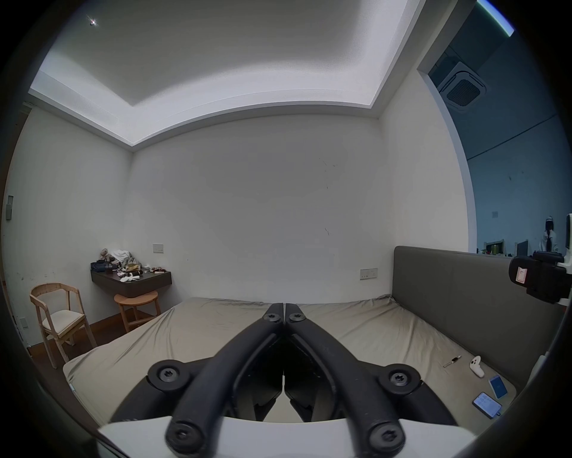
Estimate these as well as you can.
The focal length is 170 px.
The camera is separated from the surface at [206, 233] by 1.52 m.
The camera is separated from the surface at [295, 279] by 1.45 m.
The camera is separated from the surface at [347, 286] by 1.41 m.
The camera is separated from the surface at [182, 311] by 1.16 m.
